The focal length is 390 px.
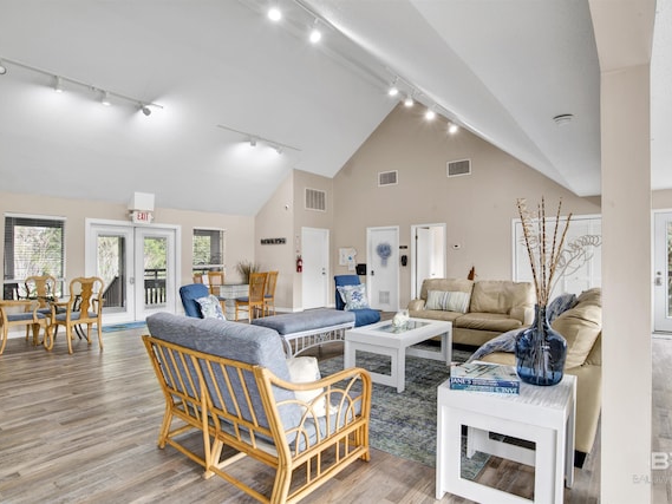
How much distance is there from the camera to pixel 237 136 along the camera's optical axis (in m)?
7.05

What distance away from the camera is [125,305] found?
745cm

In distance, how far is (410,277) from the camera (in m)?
8.05

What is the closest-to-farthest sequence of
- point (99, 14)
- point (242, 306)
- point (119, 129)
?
point (99, 14), point (119, 129), point (242, 306)

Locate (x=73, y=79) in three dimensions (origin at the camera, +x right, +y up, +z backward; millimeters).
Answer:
(-3255, 2147, -4953)

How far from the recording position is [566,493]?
1910mm

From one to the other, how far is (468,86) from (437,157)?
210 inches

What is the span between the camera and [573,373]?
7.28ft

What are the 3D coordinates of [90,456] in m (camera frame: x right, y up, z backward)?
(-1.49, -1.25, -2.42)

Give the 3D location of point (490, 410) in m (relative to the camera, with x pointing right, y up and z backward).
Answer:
(0.72, -0.73, -1.75)

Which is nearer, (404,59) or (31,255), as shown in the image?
(404,59)

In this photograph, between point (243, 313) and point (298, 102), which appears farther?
point (243, 313)

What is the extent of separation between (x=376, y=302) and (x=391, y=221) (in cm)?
185

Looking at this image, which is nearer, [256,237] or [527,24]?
[527,24]

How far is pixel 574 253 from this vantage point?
21.0 ft

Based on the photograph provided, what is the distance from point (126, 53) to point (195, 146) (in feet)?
6.61

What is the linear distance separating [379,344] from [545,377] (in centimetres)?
180

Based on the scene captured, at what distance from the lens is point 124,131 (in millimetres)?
6006

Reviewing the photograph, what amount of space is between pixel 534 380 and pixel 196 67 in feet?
18.5

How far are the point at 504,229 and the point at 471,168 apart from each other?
1.35 meters

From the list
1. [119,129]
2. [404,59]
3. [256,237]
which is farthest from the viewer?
[256,237]

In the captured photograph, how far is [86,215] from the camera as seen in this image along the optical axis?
6887 mm

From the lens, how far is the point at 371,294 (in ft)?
28.4
